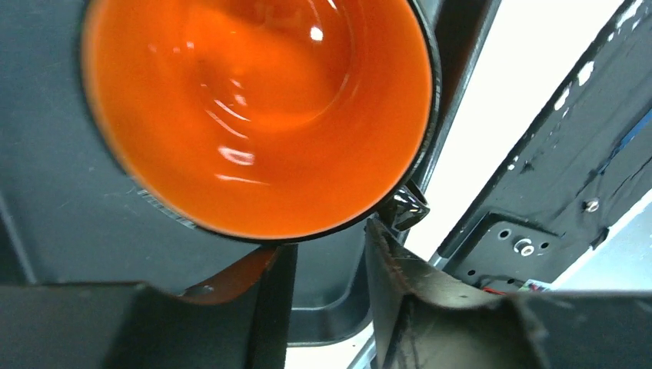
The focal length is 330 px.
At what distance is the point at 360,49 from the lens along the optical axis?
5.23 inches

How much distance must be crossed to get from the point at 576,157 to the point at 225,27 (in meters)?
0.222

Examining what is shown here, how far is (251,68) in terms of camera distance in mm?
143

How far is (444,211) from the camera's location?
0.227 metres

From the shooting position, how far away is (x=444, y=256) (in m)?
0.251

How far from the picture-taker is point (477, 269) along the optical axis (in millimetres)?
255

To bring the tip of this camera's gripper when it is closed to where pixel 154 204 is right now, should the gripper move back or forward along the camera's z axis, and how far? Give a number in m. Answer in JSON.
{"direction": "forward", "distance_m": 0.043}

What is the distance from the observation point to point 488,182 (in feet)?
0.718

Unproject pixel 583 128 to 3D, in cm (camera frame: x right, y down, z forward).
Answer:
(15.5, -3.4, 20.3)

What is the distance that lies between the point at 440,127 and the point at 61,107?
183 mm

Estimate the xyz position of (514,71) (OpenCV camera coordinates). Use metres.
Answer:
(0.099, -0.061, 0.178)

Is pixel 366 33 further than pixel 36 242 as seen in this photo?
No

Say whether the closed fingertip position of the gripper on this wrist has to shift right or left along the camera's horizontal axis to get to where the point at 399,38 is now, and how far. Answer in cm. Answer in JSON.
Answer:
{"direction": "right", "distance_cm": 1.9}

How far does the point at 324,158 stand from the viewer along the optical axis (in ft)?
0.417

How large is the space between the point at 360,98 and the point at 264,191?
0.053 meters

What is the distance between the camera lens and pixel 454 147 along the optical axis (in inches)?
7.86

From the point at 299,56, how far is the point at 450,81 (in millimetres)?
72

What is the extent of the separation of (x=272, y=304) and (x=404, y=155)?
0.055 meters

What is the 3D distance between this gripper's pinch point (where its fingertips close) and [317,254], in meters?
0.088

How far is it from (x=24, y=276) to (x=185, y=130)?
0.181m

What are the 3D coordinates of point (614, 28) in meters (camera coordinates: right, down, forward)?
(0.148, -0.082, 0.172)

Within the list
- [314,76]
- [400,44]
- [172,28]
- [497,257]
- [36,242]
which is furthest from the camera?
[497,257]

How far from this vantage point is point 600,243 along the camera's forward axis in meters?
0.253

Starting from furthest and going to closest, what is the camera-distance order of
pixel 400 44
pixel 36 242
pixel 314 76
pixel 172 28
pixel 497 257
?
pixel 497 257 → pixel 36 242 → pixel 314 76 → pixel 172 28 → pixel 400 44

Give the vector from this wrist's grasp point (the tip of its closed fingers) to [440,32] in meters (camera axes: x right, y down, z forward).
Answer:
(0.052, -0.092, 0.009)

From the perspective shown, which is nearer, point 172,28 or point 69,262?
point 172,28

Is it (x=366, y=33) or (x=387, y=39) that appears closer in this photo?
(x=387, y=39)
